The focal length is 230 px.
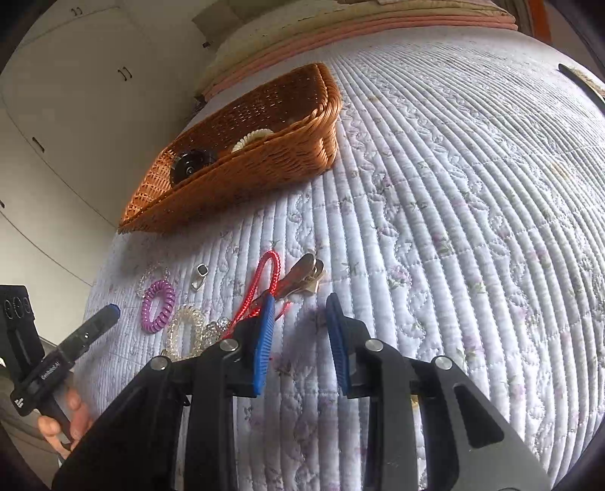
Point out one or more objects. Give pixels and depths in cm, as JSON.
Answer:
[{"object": "small pendant", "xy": [202, 275], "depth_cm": 18.5}, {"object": "metal hair clip", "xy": [306, 274], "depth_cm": 13.5}]

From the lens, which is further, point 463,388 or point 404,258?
point 404,258

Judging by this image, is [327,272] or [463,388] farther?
[327,272]

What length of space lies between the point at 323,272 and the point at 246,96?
256mm

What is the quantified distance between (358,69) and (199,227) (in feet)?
1.27

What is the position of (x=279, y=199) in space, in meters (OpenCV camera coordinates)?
(-0.019, -0.040, 0.198)

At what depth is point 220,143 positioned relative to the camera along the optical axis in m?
0.30

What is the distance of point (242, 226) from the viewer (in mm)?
200

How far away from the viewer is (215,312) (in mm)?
162

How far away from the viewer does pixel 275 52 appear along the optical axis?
0.75m

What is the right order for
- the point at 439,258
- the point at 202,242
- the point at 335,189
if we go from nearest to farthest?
the point at 439,258
the point at 335,189
the point at 202,242

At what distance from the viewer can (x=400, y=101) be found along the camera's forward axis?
218 millimetres

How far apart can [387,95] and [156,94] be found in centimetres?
181.6

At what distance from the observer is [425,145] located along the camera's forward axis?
0.16 m

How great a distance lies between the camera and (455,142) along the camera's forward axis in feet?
0.49

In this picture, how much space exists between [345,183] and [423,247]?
0.271ft

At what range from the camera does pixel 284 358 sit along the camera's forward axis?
0.12 metres

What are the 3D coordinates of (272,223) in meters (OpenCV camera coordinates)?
(-0.024, -0.018, 0.186)
